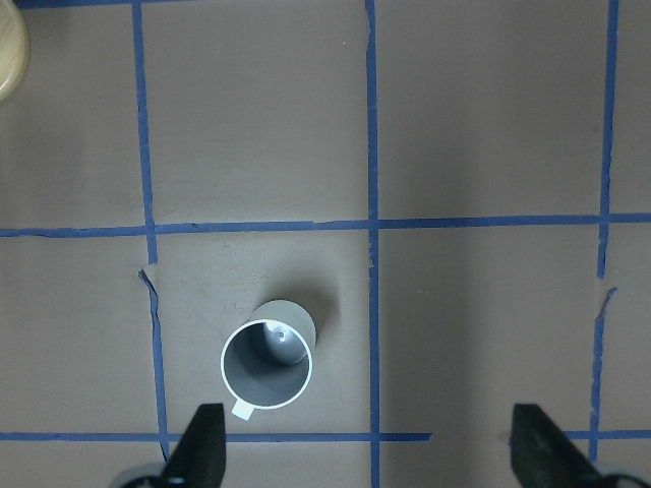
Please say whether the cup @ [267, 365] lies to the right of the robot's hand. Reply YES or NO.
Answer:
NO
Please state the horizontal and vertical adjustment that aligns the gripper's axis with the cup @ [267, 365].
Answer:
left by 79 mm; down by 108 mm
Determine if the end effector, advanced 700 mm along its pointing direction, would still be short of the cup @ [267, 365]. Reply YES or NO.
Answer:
NO
